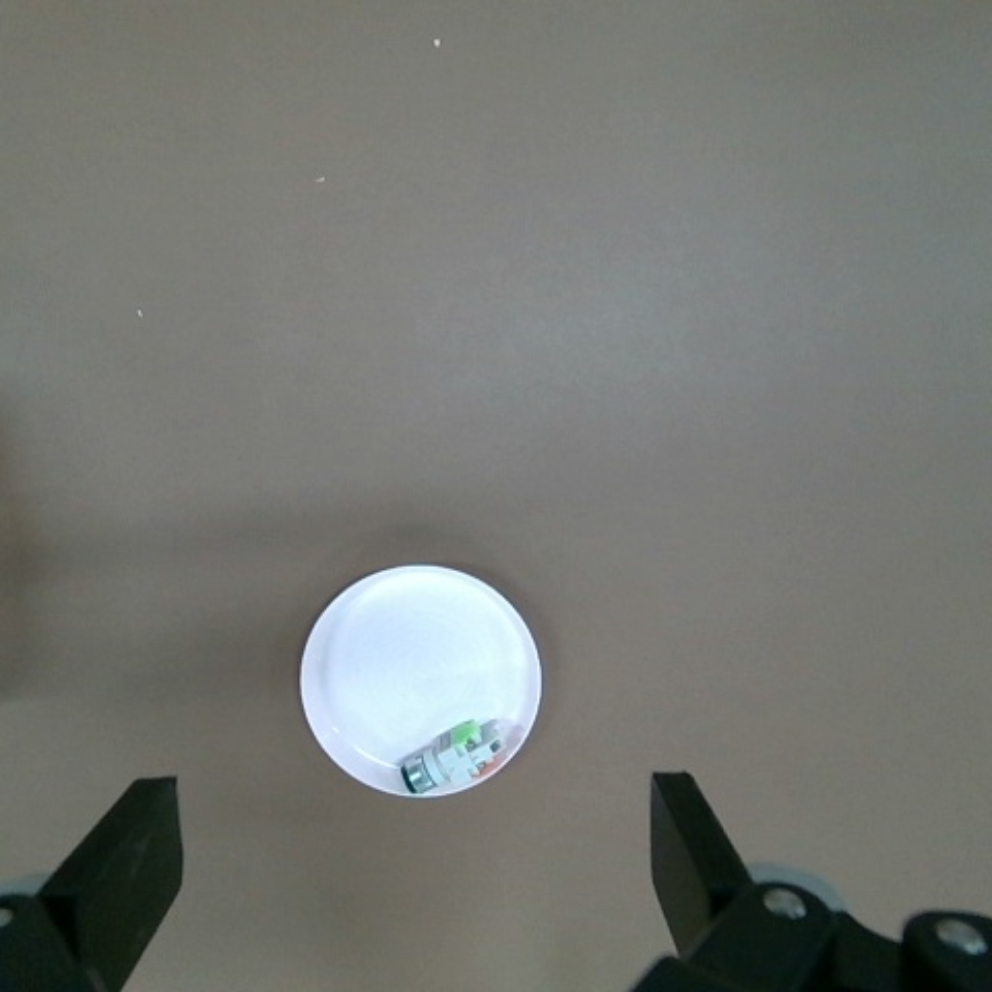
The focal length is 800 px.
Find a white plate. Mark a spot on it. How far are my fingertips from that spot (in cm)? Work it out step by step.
Where the fingertips would meet: at (415, 790), depth ≈ 16.4 cm
White plate: at (418, 649), depth ≈ 62.0 cm
Ahead = object depth - fingertip depth = 62.0 - 16.4 = 45.6 cm
Right of the fingertips ≈ -2.8 cm
Down from the fingertips ≈ 5.7 cm
Total distance = sqrt(ahead^2 + right^2 + down^2) = sqrt(45.6^2 + (-2.8)^2 + 5.7^2) = 46.0 cm
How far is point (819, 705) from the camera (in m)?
0.633
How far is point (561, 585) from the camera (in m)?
0.620
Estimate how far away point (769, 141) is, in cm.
58.2
